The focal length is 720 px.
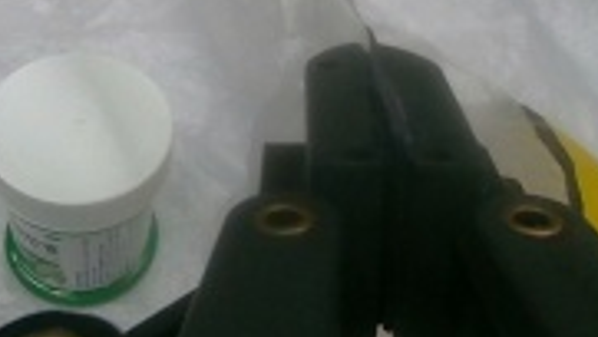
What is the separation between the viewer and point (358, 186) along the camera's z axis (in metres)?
0.082

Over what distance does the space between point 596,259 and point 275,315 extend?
0.098ft

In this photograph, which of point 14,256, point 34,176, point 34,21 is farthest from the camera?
point 34,21

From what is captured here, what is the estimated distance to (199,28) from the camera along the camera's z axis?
246 mm

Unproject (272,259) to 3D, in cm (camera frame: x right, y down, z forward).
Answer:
(-0.2, 0.8, 6.8)

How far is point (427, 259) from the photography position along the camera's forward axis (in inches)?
3.19

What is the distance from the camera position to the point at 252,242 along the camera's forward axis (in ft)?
0.232

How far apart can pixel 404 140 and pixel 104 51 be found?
0.557ft

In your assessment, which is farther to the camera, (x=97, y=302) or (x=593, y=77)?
(x=593, y=77)

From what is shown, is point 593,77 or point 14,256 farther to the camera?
point 593,77

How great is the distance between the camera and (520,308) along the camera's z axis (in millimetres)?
63

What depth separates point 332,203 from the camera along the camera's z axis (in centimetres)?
8.2

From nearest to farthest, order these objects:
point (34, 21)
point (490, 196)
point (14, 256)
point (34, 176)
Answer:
point (490, 196), point (34, 176), point (14, 256), point (34, 21)

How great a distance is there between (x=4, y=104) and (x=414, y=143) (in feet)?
0.325

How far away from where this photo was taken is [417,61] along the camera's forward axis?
0.110 meters

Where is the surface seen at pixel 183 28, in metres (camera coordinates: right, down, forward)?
(-0.040, -0.049, 0.245)

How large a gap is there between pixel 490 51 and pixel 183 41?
110 mm

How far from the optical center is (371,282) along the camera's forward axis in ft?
0.277

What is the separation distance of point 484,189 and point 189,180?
145 millimetres

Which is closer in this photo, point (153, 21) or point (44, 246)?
point (44, 246)

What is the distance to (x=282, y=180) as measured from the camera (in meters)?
0.087

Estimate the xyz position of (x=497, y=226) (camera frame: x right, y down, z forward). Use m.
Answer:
(0.020, 0.006, 0.072)
